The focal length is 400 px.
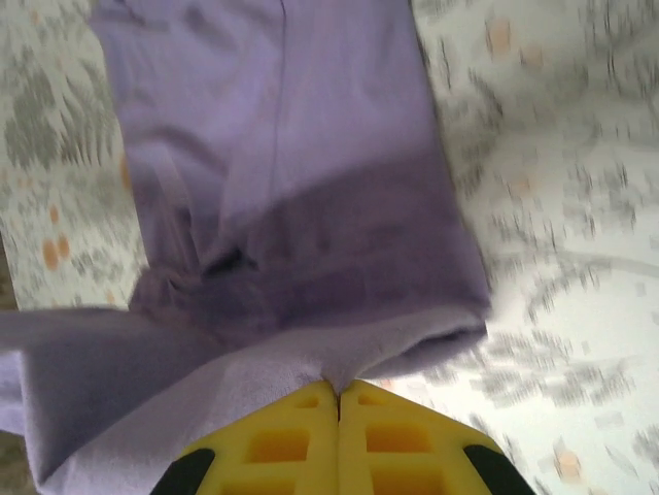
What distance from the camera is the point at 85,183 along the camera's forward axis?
1.327 feet

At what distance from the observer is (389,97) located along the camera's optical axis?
0.209m

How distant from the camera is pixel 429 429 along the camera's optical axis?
69 mm

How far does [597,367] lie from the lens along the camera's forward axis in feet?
0.578

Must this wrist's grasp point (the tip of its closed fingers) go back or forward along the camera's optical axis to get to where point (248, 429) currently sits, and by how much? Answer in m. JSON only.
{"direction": "back", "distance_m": 0.024}

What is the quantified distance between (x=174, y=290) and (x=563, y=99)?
284mm

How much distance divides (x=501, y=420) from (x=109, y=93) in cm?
39.6

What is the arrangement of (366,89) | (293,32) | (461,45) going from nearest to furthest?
(461,45), (366,89), (293,32)

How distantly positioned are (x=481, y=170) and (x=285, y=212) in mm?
119

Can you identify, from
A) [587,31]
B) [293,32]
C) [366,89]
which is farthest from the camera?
[293,32]

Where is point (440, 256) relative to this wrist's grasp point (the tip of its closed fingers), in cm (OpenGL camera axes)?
(5.4, 3.1, -11.2)

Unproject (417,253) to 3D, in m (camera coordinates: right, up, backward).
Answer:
(0.045, -0.003, -0.212)

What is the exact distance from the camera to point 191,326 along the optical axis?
11.28 inches

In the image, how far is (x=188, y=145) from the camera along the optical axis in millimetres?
296

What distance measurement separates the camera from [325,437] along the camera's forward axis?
6.6 centimetres

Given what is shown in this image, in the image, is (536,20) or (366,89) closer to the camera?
(536,20)

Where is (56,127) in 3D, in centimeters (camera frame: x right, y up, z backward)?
(-29.5, 12.8, -42.4)

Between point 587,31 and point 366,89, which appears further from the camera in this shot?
point 366,89

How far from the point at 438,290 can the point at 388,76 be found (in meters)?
0.114

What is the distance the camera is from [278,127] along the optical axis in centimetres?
24.9

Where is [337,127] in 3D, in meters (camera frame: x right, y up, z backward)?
(0.003, 0.068, -0.228)

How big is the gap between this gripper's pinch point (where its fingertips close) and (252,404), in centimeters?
4.0

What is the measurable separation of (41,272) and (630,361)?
593mm

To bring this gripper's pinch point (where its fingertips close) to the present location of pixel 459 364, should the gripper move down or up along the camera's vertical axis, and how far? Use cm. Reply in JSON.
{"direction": "down", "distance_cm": 2.6}

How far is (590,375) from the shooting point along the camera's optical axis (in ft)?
0.585

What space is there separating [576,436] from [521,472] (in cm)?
3.5

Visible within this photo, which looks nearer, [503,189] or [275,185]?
[503,189]
